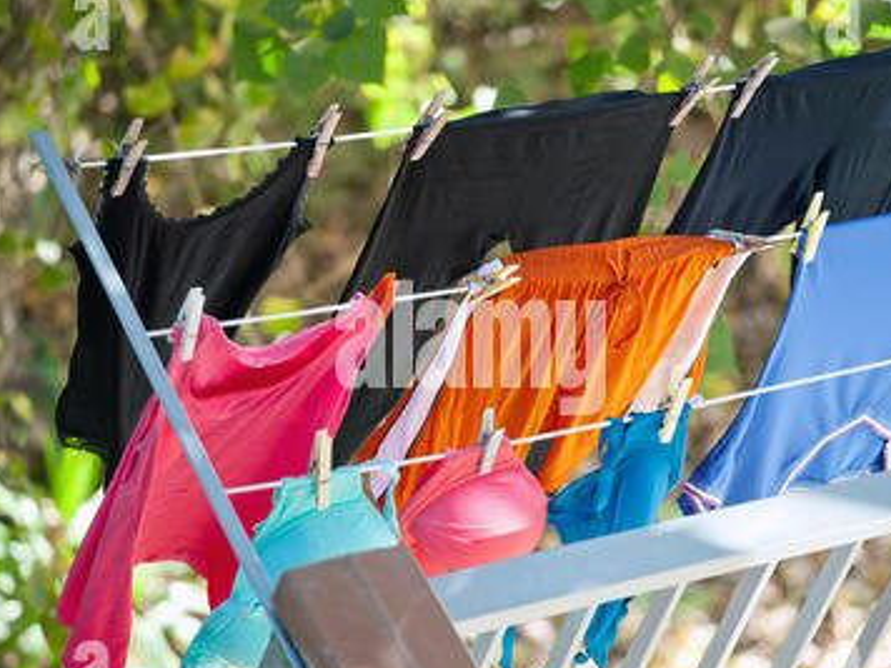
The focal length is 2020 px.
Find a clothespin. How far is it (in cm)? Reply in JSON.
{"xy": [321, 466], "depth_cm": 174.1}
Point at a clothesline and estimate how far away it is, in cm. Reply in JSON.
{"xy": [461, 291], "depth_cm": 194.2}
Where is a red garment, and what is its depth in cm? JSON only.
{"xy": [239, 446], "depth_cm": 187.9}
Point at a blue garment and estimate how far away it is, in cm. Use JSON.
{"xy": [614, 514], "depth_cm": 198.7}
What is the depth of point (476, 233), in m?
1.977
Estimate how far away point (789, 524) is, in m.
1.449
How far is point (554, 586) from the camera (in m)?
1.402
